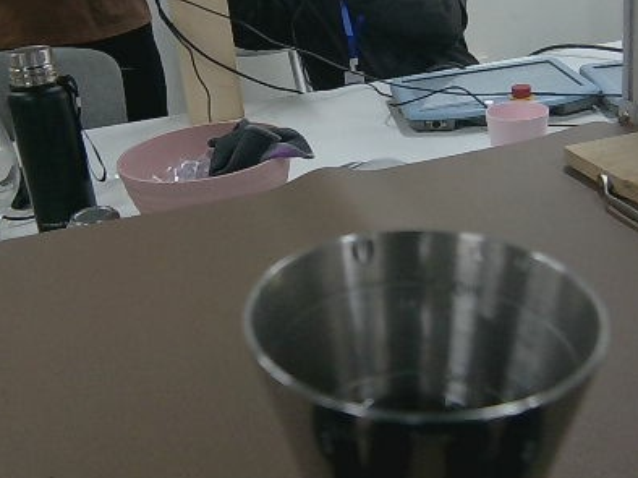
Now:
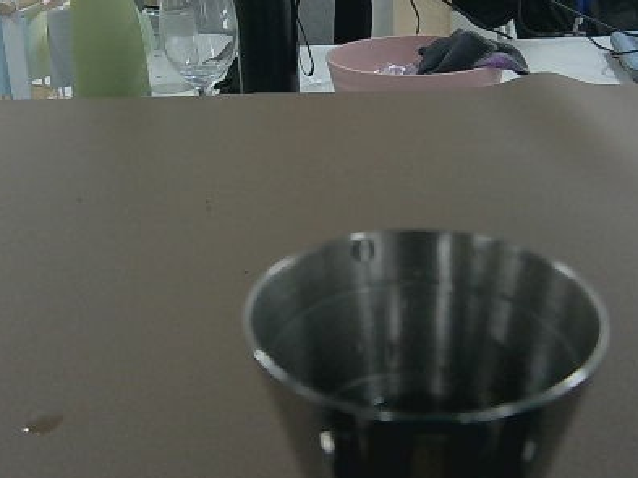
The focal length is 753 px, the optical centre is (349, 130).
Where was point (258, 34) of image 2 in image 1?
[41, 152]
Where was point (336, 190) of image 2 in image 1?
[136, 350]
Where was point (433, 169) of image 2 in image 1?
[228, 304]
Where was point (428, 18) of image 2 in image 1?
[218, 91]
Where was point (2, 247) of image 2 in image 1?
out of view
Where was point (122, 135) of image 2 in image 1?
out of view
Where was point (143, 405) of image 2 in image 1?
out of view
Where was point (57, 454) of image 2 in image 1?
out of view
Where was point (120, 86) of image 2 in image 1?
out of view
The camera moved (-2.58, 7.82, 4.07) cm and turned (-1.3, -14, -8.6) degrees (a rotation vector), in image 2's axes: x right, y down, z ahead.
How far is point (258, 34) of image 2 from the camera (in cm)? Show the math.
Match in image 1: (41, 152)
Lens distortion: small
Corrected for the turn = (41, 152) rotated by (1.3, 14, 8.6) degrees = (241, 104)
Shift in y = 104 - 34 = 70 px
Pixels from centre = 104 - 130 = -26 px
Depth = (focal length * move down - pixels from centre * move ahead) / shift = (753 * 7.82 - (-26) * 4.07) / 70 = (5888.46 - (-105.82)) / 70 = 5994.28 / 70 = 85.6 cm
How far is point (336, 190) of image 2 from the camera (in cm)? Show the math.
Match in image 1: (136, 350)
Lens distortion: small
Corrected for the turn = (136, 350) rotated by (1.3, 14, 8.6) degrees = (298, 304)
Shift in y = 304 - 190 = 114 px
Pixels from centre = 304 - 130 = 174 px
Depth = (focal length * move down - pixels from centre * move ahead) / shift = (753 * 7.82 - 174 * 4.07) / 114 = (5888.46 - 708.18) / 114 = 5180.28 / 114 = 45.4 cm
